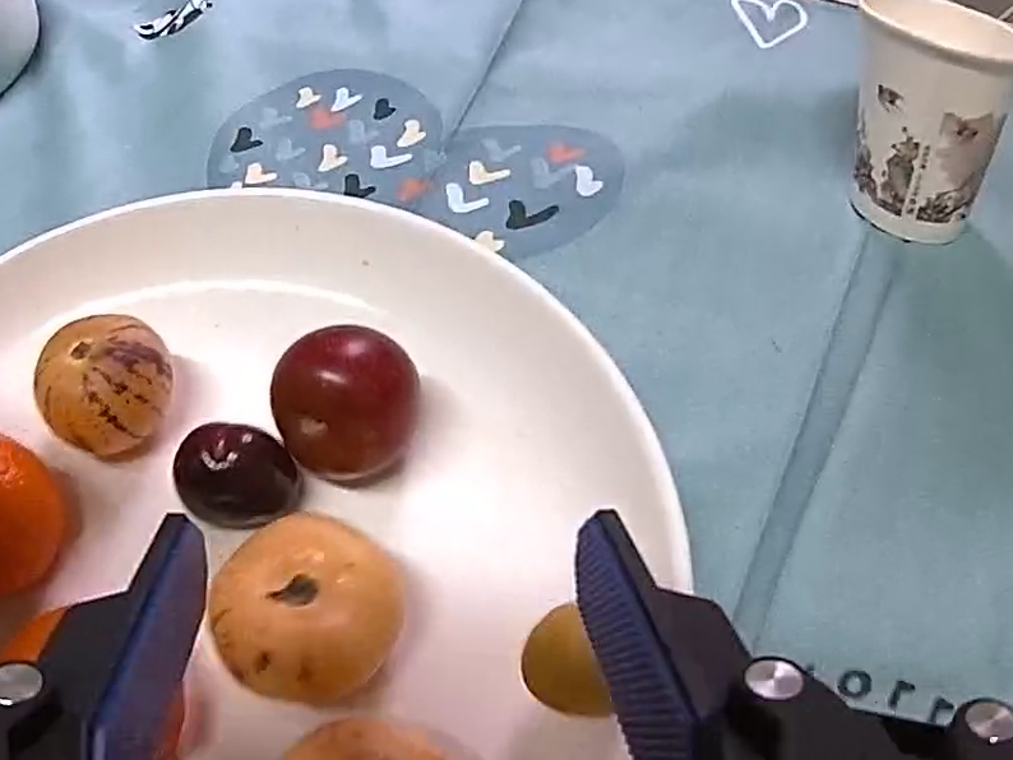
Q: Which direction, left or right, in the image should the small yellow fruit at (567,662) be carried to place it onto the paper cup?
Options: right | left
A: right
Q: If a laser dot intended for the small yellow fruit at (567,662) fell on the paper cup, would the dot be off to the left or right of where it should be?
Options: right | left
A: right
